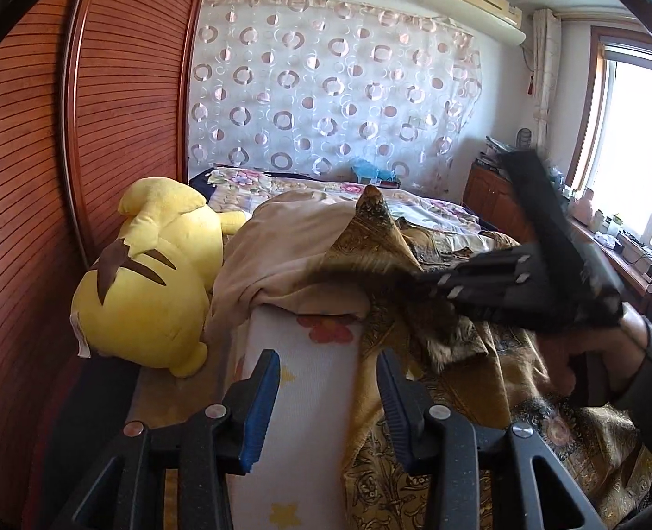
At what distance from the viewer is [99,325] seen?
30.3cm

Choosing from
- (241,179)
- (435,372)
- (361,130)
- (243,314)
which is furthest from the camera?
(361,130)

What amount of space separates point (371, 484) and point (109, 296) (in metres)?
0.383

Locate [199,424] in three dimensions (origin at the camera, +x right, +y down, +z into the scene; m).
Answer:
(-0.036, 0.045, 0.067)

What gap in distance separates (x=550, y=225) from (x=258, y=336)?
0.221 meters

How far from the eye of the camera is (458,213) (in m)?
1.408

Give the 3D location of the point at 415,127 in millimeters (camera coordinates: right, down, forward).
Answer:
(642, -1018, 1855)

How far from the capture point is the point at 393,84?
66.21 inches

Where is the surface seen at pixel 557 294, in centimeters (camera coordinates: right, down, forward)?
(14.3, 1.5, 13.3)

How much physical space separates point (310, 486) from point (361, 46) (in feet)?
7.066

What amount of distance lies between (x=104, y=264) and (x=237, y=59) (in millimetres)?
1843

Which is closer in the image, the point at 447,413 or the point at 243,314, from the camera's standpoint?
the point at 447,413

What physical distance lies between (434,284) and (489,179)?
2.067 metres

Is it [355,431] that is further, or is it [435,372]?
[435,372]

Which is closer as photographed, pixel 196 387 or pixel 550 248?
pixel 550 248

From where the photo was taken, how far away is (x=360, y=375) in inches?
7.81

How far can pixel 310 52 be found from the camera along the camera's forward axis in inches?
60.12

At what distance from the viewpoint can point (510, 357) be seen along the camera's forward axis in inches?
8.98

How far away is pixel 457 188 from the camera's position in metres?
2.126

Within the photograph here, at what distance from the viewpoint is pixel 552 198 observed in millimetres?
120

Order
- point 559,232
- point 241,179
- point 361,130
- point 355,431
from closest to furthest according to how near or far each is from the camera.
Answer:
point 559,232 → point 355,431 → point 241,179 → point 361,130

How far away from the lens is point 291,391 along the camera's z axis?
18.5cm
